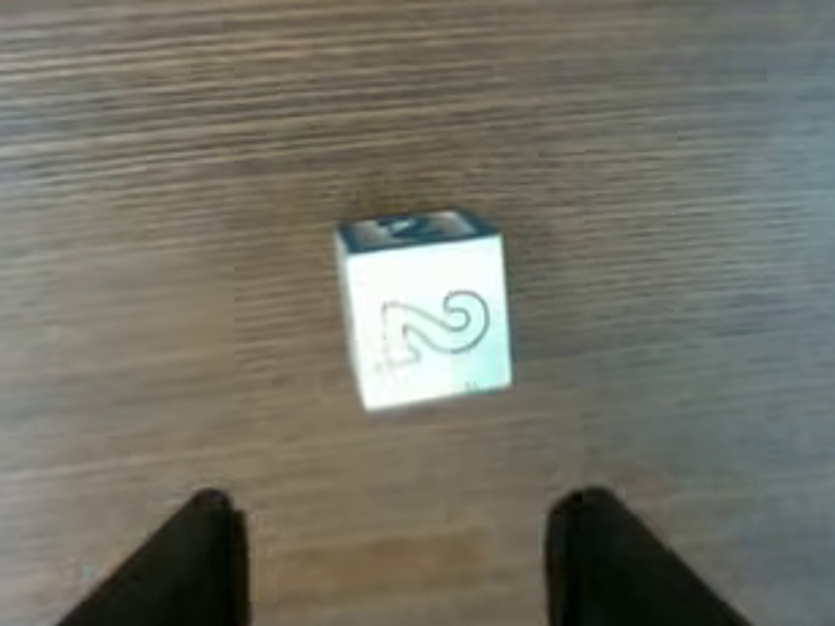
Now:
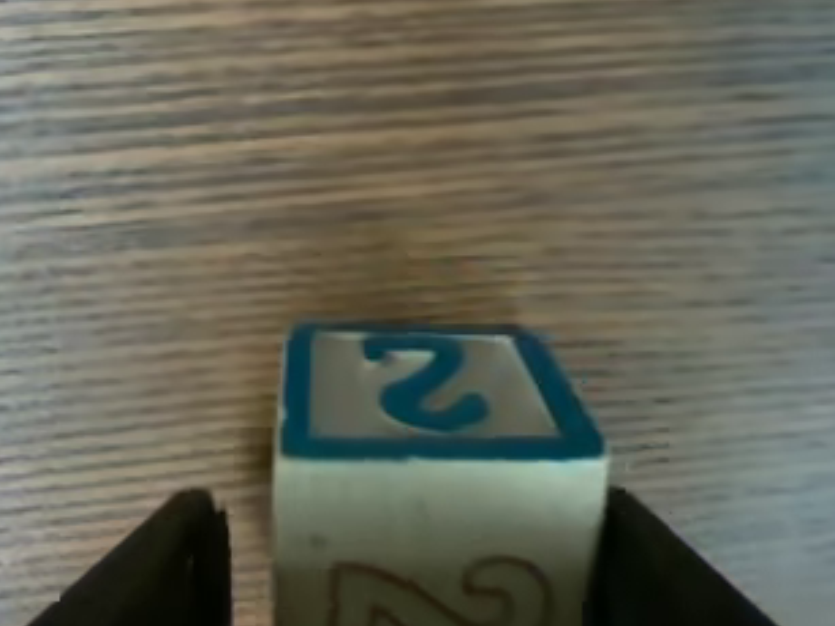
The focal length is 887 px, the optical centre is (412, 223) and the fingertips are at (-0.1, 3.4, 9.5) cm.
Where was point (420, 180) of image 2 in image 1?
[393, 136]
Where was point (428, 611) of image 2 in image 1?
[431, 324]
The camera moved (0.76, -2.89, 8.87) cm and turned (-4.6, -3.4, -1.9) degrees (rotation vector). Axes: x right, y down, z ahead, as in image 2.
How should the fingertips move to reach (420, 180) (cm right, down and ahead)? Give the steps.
Match in image 1: (393, 136)
Lens distortion: small
Without the rotation = (393, 136) rotated by (4.6, 3.4, 1.9) degrees = (450, 64)
Shift in y = 64 - 180 = -116 px
Pixels from centre = 64 - 223 = -159 px
Depth = (focal length * move down - pixels from centre * move ahead) / shift = (887 * (-2.89) - (-159) * 8.87) / (-116) = (-2563.43 - (-1410.33)) / (-116) = -1153.1 / (-116) = 9.9 cm
Right of the camera = (x - centre x) * depth / focal length = (420 - 412) * 9.9 / 887 = 0.1 cm
Down from the camera = (y - centre y) * depth / focal length = (180 - 223) * 9.9 / 887 = -0.5 cm
From the fingertips = (right, down, depth) - fingertips = (0.1, -0.5, 9.9) - (-0.1, 3.4, 9.5) = (0.2, -3.9, 0.4) cm
Between the fingers? no
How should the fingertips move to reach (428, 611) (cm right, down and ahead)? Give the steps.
Match in image 1: (431, 324)
Lens distortion: small
Without the rotation = (431, 324) rotated by (4.6, 3.4, 1.9) degrees = (481, 254)
Shift in y = 254 - 611 = -357 px
Pixels from centre = 254 - 223 = 31 px
Depth = (focal length * move down - pixels from centre * move ahead) / shift = (887 * (-2.89) - 31 * 8.87) / (-357) = (-2563.43 - 274.97) / (-357) = -2838.4 / (-357) = 8.0 cm
Right of the camera = (x - centre x) * depth / focal length = (428 - 412) * 8.0 / 887 = 0.1 cm
Down from the camera = (y - centre y) * depth / focal length = (611 - 223) * 8.0 / 887 = 3.5 cm
From the fingertips = (right, down, depth) - fingertips = (0.1, 3.5, 8.0) - (-0.1, 3.4, 9.5) = (0.2, 0.1, -1.5) cm
Between the fingers? yes
